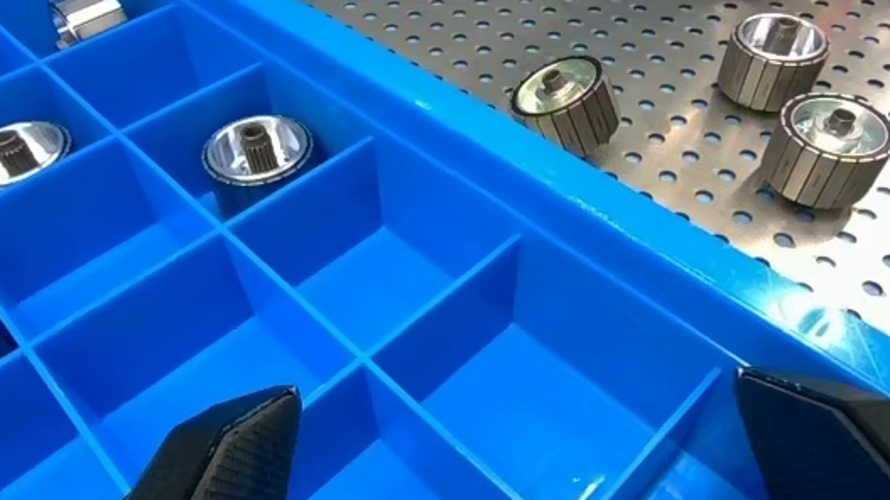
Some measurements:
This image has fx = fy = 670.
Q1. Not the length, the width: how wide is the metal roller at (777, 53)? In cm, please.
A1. around 4.0 centimeters

